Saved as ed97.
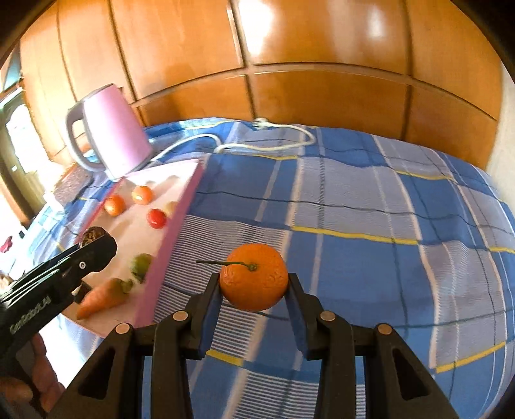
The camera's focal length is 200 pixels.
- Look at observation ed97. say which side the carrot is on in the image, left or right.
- left
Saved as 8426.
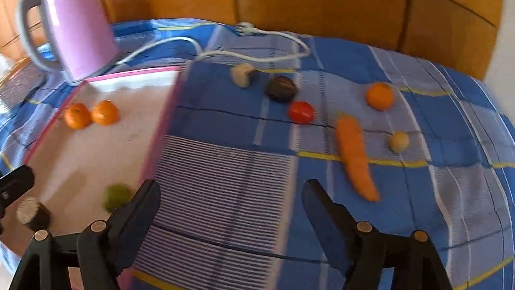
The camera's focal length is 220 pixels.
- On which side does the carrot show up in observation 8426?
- right
